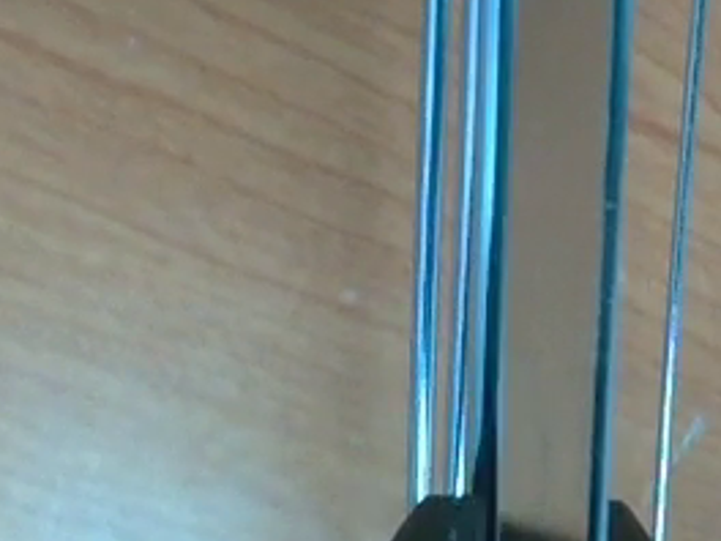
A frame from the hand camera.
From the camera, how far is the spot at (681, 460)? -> 201 millimetres, roughly.
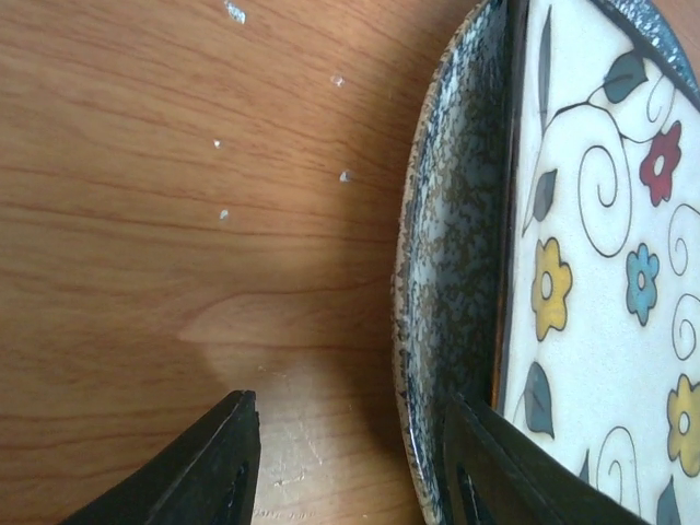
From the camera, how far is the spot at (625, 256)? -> 178 millimetres, roughly.
